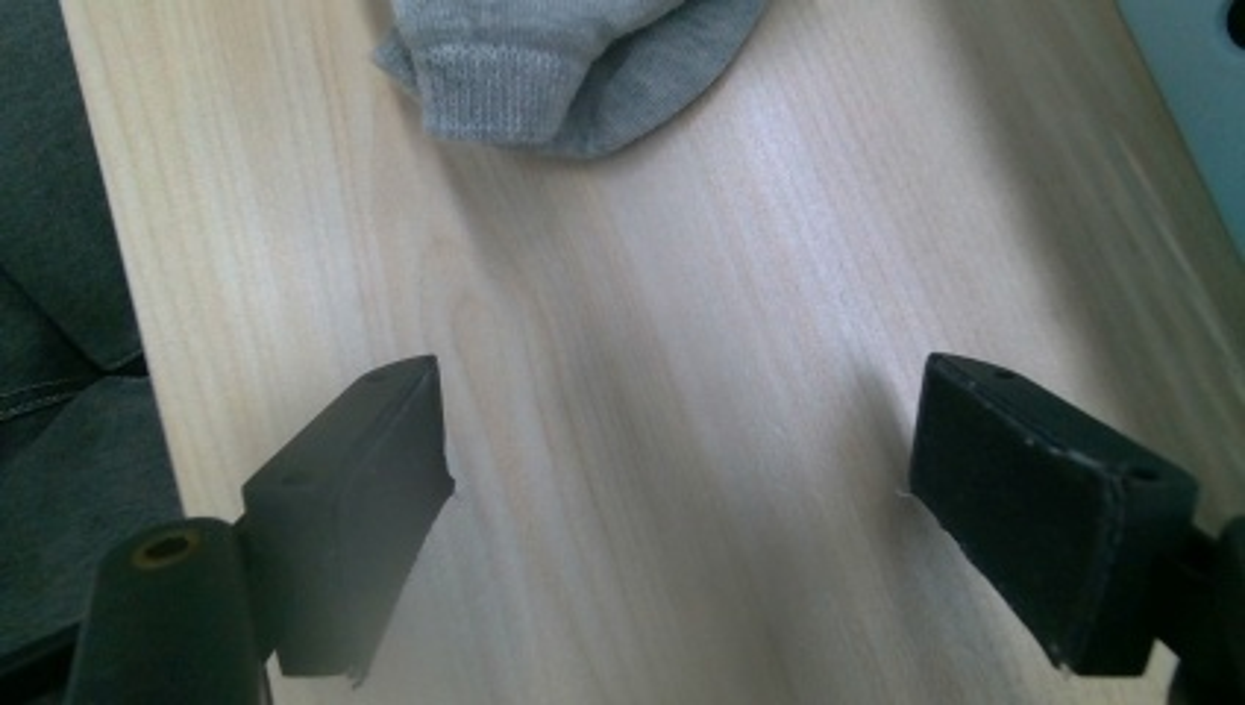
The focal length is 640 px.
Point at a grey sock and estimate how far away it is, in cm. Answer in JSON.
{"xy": [556, 77], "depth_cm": 10.8}
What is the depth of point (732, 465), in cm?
12.1
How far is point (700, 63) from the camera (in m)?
0.13
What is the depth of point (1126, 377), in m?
0.11
